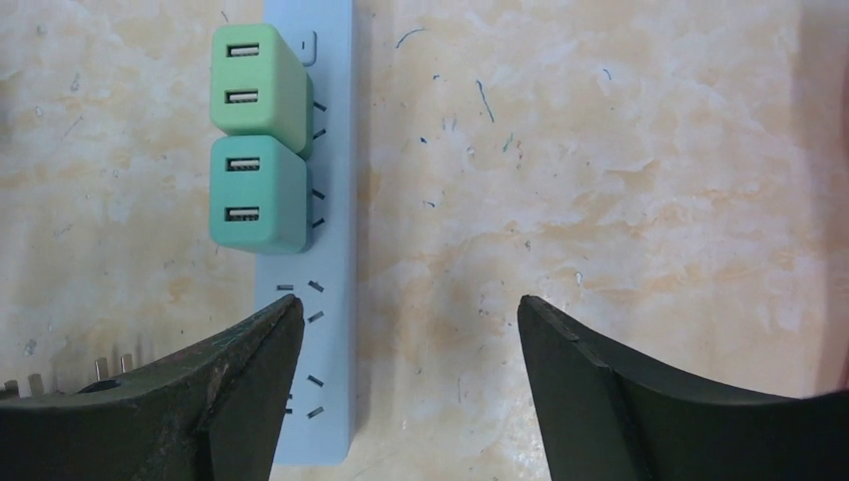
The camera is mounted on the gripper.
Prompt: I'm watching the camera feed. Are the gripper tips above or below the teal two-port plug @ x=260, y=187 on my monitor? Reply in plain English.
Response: In the image, the gripper tips are below the teal two-port plug @ x=260, y=187.

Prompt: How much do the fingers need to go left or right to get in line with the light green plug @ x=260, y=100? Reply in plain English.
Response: Just about 5.5 cm to the left.

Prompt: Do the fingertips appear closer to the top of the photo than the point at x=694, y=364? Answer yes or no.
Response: Yes.

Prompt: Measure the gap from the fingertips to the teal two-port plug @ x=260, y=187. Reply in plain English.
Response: Roughly 6.7 cm.

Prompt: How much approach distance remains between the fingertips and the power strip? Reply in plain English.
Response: 3.5 cm forward.

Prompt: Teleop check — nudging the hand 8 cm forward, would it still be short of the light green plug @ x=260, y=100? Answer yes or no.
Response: no

